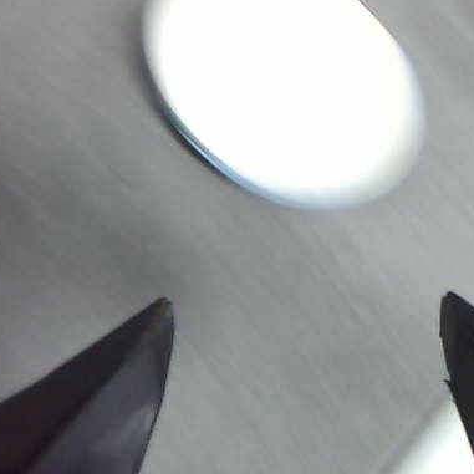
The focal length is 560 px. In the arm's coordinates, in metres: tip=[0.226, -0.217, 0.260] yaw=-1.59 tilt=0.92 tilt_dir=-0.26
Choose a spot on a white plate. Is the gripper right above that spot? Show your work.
White plate: pixel (281, 77)
Going straight down, the gripper lands at: (184, 430)
Offset right in the image ≈ 0.045 m
Offset up in the image ≈ 0.250 m
Image right, in the arm's axes = (cos(yaw), sin(yaw)) = (cos(-1.59), sin(-1.59)) = (-0.019, -1.000)
Image up, in the arm's axes = (-sin(yaw), cos(yaw)) = (1.000, -0.019)
Move = offset right × image right + offset up × image up = 0.045 × (-0.019, -1.000) + 0.250 × (1.000, -0.019) = (0.249, -0.050) m
Target = tip + move = (0.226, -0.217) + (0.249, -0.050) = (0.475, -0.267) m
Length of the move = √(0.249² + (-0.050)²) = 0.254 m
Lined up (within 0.02 m)? 0.254 ≥ 0.02, so no
